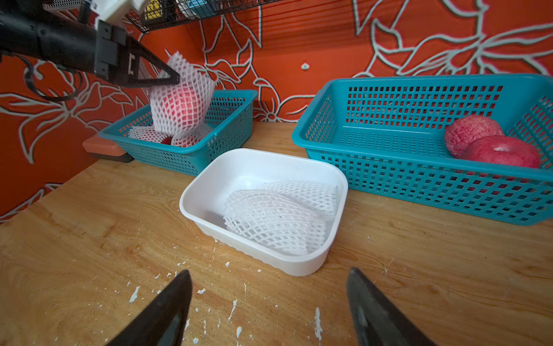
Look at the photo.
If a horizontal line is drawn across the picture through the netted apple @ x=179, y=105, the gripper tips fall below it.
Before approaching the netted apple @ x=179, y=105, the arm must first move 17.0 cm to the left and 2.6 cm up.
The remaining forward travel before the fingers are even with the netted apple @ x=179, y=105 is 30.0 cm.
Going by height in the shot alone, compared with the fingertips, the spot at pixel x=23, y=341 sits lower.
